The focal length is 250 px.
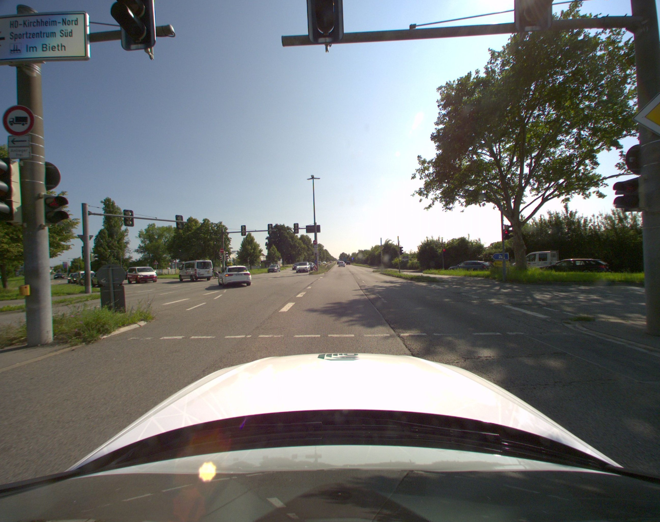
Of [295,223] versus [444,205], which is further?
[295,223]

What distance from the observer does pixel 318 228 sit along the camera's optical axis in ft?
108

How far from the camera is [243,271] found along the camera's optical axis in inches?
640

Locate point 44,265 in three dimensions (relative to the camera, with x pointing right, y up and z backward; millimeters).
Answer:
(-5756, -127, -4894)

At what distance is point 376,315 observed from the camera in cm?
671

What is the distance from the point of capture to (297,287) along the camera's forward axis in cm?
1433

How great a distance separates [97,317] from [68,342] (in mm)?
612

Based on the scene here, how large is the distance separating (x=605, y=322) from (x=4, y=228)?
28.5 meters

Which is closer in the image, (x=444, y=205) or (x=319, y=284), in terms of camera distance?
(x=319, y=284)

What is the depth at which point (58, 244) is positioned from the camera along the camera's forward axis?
18.0 m

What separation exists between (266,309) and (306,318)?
1.85m

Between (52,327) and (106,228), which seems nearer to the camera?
(52,327)

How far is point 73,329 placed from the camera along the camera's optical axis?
5.41 m

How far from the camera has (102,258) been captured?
249ft

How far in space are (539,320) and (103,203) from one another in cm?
10728

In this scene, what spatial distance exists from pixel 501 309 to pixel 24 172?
11.5 m

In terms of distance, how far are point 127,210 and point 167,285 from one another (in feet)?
24.4

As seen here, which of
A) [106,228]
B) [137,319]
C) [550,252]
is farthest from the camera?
[106,228]

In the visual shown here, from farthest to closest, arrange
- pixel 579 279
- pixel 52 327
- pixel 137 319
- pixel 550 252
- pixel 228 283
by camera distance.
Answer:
pixel 550 252 → pixel 228 283 → pixel 579 279 → pixel 137 319 → pixel 52 327

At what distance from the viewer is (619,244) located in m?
23.1

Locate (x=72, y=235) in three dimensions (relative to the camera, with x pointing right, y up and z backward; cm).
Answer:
(-1953, 179, -1837)

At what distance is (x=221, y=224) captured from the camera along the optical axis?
64.3m

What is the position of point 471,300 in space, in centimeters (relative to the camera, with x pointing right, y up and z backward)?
(479, -140, -861)
